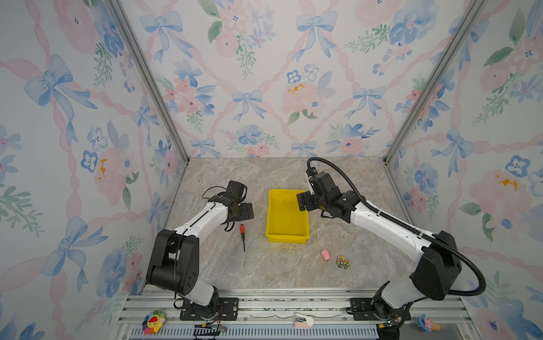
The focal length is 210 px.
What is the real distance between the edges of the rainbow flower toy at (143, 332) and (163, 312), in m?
0.08
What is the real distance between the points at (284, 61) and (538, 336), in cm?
114.2
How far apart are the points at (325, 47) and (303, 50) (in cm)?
8.7
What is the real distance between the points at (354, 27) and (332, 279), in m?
0.94
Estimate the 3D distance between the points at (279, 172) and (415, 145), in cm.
68.5
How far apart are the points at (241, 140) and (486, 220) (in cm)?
105.6
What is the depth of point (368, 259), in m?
0.87
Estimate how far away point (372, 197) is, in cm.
106.0
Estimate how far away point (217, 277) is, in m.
0.83
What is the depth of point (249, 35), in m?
0.79
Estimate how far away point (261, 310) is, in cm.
76.6
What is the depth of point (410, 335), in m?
0.73
